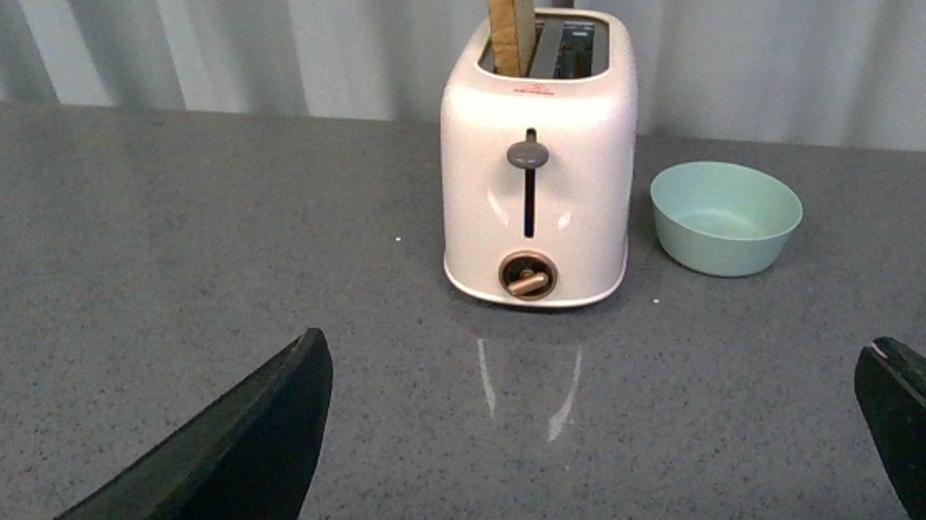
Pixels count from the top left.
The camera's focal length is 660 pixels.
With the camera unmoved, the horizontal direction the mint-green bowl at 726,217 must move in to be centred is left.
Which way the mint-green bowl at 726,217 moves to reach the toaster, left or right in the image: left.
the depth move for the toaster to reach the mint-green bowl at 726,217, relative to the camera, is farther
